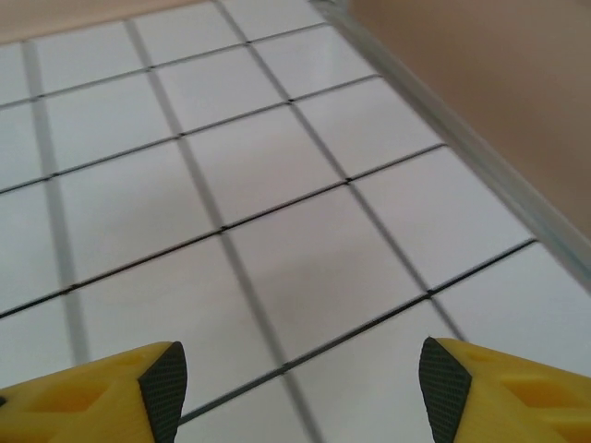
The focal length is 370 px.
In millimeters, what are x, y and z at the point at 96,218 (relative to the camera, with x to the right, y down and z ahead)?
(-139, -5, 254)

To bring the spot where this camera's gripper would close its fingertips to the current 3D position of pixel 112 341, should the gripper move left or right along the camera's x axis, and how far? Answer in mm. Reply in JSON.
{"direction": "left", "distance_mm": 107}

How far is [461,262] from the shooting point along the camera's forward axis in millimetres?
240

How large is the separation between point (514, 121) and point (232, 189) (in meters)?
0.233

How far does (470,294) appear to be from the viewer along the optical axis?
0.227m

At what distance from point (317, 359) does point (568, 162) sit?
9.18 inches

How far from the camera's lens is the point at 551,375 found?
69mm

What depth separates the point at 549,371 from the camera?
7.0 centimetres

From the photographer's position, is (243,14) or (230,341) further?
(243,14)

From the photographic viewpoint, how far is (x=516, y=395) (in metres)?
0.069

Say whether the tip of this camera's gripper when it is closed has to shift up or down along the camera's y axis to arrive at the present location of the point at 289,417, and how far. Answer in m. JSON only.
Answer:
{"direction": "down", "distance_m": 0.066}

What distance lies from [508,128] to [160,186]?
281 mm

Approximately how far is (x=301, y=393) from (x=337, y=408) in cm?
2.0

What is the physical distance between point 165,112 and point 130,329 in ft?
0.624

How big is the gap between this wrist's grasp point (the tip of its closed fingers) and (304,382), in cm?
11.7

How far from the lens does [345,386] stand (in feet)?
0.648

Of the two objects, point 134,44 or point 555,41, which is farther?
point 134,44

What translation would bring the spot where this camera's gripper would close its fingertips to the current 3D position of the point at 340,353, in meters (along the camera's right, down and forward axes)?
(0.024, 0.038, 0.114)

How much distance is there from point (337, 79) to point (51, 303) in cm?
29.1

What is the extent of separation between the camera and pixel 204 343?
0.685 feet

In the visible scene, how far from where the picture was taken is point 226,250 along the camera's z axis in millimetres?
242

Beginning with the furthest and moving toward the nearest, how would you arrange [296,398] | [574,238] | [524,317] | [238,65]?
1. [238,65]
2. [574,238]
3. [524,317]
4. [296,398]

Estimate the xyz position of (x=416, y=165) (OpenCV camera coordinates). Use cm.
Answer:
(9.5, -4.7, 28.6)

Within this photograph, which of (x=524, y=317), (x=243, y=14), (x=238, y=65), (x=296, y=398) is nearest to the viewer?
(x=296, y=398)

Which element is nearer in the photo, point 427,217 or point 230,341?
point 230,341

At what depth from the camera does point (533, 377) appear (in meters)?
0.070

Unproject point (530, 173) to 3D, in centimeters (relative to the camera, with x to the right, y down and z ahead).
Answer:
(18.1, -4.0, 27.8)
